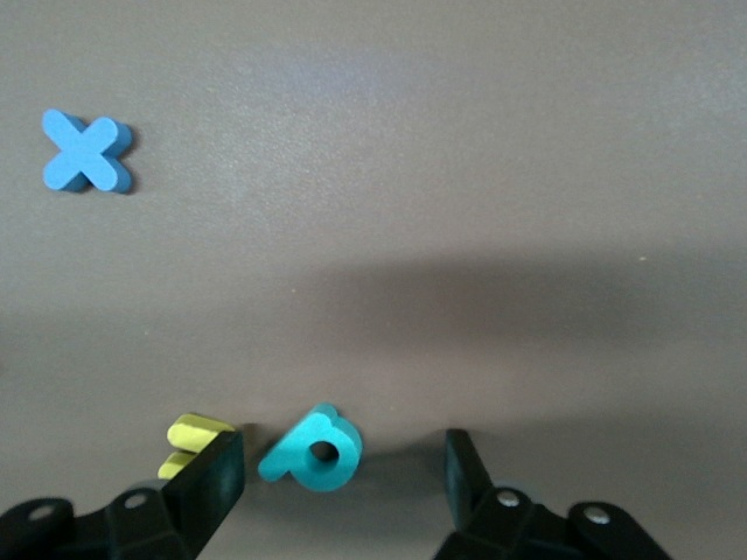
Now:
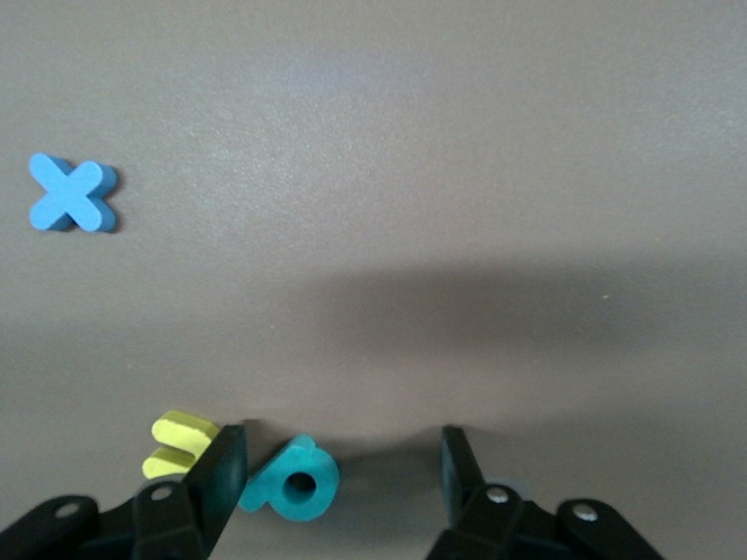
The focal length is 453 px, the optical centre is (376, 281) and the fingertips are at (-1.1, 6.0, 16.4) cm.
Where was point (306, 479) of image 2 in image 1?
[328, 448]
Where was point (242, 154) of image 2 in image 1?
[262, 111]
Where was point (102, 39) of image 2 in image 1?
out of view
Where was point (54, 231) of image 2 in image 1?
[68, 192]
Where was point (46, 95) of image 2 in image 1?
[58, 48]
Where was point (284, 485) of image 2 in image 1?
[306, 454]
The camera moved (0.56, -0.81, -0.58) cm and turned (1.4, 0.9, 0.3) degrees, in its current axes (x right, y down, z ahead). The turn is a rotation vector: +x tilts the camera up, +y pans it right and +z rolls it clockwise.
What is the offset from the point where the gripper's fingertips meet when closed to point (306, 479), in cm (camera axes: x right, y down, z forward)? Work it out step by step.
Match in image 1: (328, 448)
Lens distortion: small
With the camera's turn undone = (328, 448) rotated by (-1.4, -0.9, -0.3) degrees = (321, 461)
Disparity in y = 461 - 479 = -18 px
Pixels from centre = 461 - 281 = 180 px
Depth = (focal length · move down - pixels from centre · move ahead) / disparity = (453 · (-0.81) - 180 · (-0.58)) / (-18) = (-366.93 - (-104.4)) / (-18) = -262.53 / (-18) = 14.6 cm
Right of the camera = (x - centre x) · depth / focal length = (306 - 376) · 14.6 / 453 = -2.3 cm
Down from the camera = (y - centre y) · depth / focal length = (479 - 281) · 14.6 / 453 = 6.4 cm
Offset = (right, down, depth) - fingertips = (-2.3, 6.4, 14.6) - (-1.1, 6.0, 16.4) = (-1.2, 0.4, -1.8) cm
Between the fingers? yes
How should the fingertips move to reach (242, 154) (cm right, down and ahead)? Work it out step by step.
Match in image 1: (262, 111)
Lens distortion: small
With the camera's turn undone = (262, 111) rotated by (-1.4, -0.9, -0.3) degrees = (255, 123)
Disparity in y = 123 - 154 = -31 px
Pixels from centre = 123 - 281 = -158 px
Depth = (focal length · move down - pixels from centre · move ahead) / disparity = (453 · (-0.81) - (-158) · (-0.58)) / (-31) = (-366.93 - 91.64) / (-31) = -458.57 / (-31) = 14.8 cm
Right of the camera = (x - centre x) · depth / focal length = (242 - 376) · 14.8 / 453 = -4.4 cm
Down from the camera = (y - centre y) · depth / focal length = (154 - 281) · 14.8 / 453 = -4.1 cm
Offset = (right, down, depth) - fingertips = (-4.4, -4.1, 14.8) - (-1.1, 6.0, 16.4) = (-3.3, -10.1, -1.6) cm
Between the fingers? no
